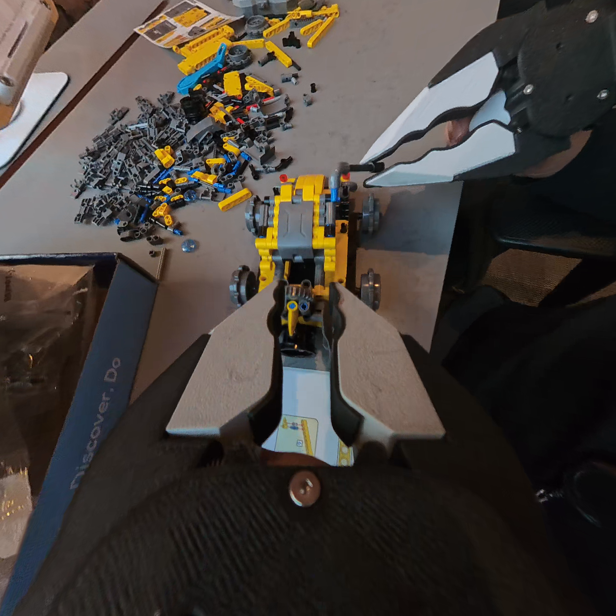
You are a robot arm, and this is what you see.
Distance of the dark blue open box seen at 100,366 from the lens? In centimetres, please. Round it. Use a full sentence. The dark blue open box seen at 100,366 has a depth from the camera of 20 centimetres.
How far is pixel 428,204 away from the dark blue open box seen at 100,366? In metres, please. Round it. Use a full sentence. The 3D distance between pixel 428,204 and the dark blue open box seen at 100,366 comes to 0.33 metres.
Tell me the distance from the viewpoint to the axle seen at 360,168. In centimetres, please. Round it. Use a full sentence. Looking through the camera, the axle seen at 360,168 is about 21 centimetres away.
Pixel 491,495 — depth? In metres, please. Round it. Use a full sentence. Measured from the camera, pixel 491,495 is 0.05 metres away.
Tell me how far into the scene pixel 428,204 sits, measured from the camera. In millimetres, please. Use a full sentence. Measured from the camera, pixel 428,204 is 271 millimetres away.
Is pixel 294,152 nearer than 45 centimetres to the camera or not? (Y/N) Y
